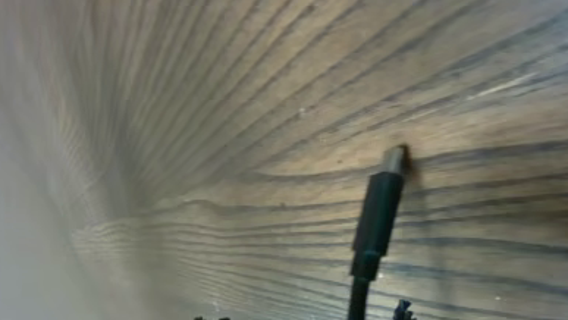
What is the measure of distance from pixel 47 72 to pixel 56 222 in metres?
0.476

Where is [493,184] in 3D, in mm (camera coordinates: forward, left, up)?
(102, -46, -5)

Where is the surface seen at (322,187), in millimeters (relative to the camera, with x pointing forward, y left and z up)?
(157, -13, -9)

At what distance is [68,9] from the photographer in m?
0.327

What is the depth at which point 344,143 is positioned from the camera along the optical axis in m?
0.140

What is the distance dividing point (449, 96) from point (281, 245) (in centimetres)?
11.0

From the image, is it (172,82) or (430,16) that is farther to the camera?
(172,82)

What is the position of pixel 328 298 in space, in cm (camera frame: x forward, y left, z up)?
(17.9, -1.7, -5.3)

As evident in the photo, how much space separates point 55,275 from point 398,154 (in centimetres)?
86.3

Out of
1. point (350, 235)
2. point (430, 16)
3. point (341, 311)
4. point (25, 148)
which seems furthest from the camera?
point (25, 148)

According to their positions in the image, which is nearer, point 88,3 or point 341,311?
point 341,311

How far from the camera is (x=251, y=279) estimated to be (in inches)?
9.20

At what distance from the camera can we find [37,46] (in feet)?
1.484

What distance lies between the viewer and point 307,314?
0.198 metres

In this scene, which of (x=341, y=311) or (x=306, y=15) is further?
(x=341, y=311)

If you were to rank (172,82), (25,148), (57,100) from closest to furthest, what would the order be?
(172,82), (57,100), (25,148)

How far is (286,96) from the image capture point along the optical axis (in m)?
0.155

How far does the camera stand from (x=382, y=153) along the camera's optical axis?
0.129 m

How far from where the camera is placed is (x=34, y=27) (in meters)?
0.435

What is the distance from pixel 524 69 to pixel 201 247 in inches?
8.65

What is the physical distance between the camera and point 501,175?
0.100 m

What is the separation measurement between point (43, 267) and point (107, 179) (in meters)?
0.526
